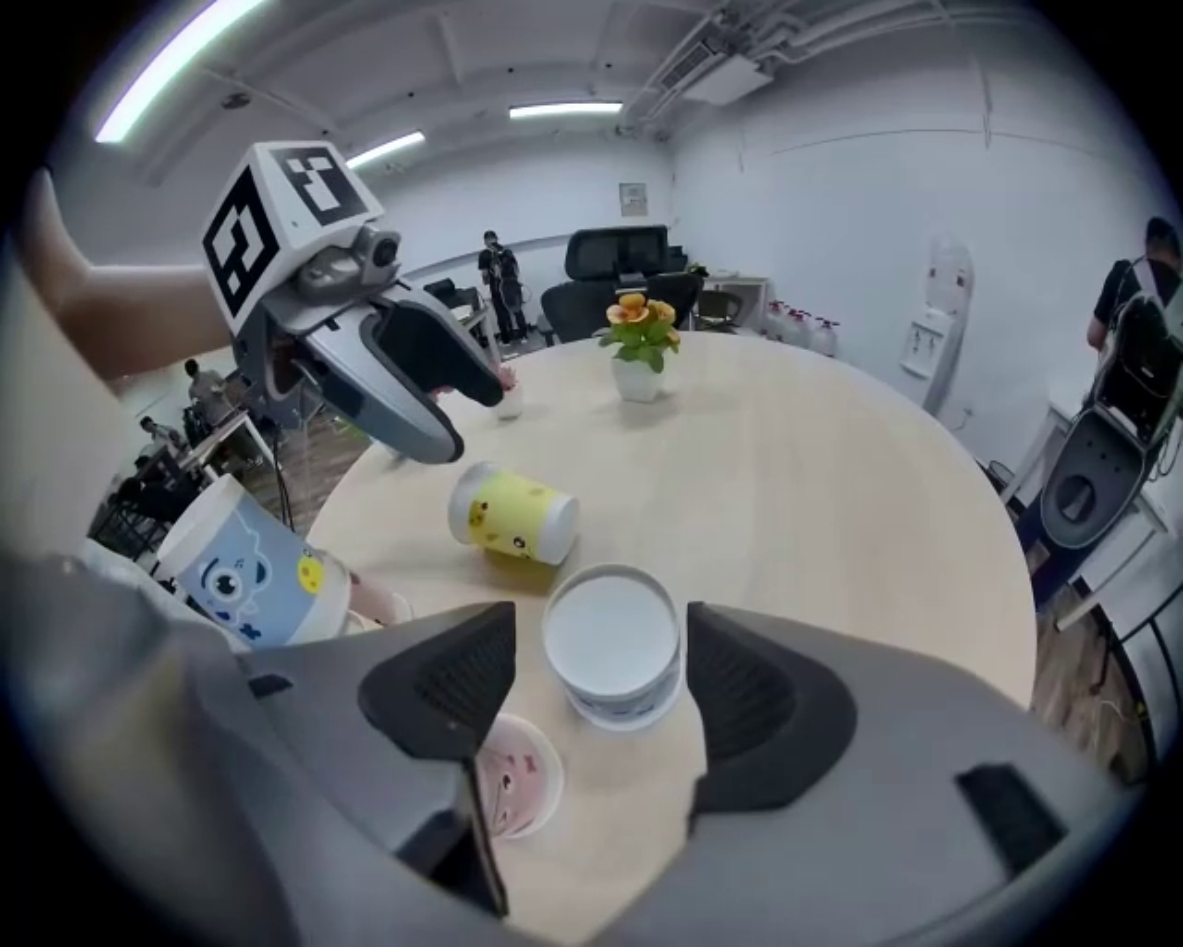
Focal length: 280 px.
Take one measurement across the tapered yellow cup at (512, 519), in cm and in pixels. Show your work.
Real size: about 5.9 cm
Endpoints: (501, 554), (526, 478)
Size in the image = sqrt((526 - 501)^2 + (554 - 478)^2) = 80 px
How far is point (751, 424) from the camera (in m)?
0.328
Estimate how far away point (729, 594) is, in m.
0.177
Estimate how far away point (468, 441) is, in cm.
38.9
